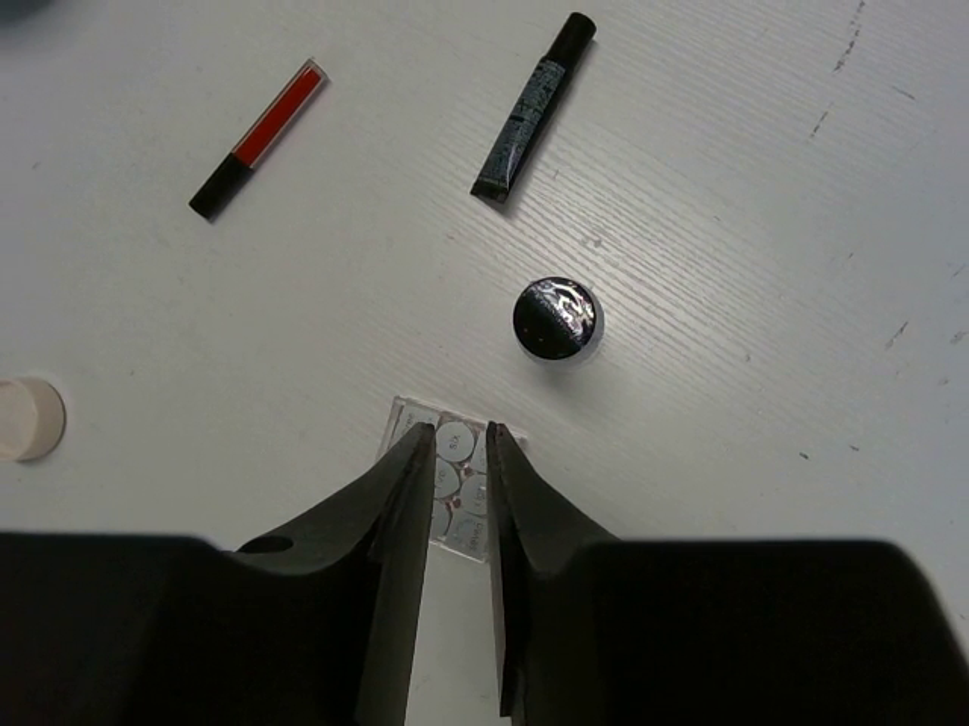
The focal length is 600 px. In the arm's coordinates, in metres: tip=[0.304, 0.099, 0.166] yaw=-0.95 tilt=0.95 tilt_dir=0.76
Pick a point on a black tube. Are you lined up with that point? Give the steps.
Black tube: pixel (550, 79)
Going straight down, the gripper lands at: (528, 421)
Gap right in the picture ≈ 0.012 m
Gap up in the picture ≈ 0.165 m
Picture right, in the arm's axes = (cos(yaw), sin(yaw)) = (cos(-0.95), sin(-0.95)) = (0.582, -0.813)
Picture up, in the arm's axes = (-sin(yaw), cos(yaw)) = (0.813, 0.582)
Move = gap right × picture right + gap up × picture up = 0.012 × (0.582, -0.813) + 0.165 × (0.813, 0.582) = (0.141, 0.086) m
Goal = tip + move = (0.304, 0.099) + (0.141, 0.086) = (0.445, 0.185) m
Length of the move = √(0.141² + 0.086²) = 0.165 m
Lined up (within 0.02 m)? 0.165 ≥ 0.02, so no
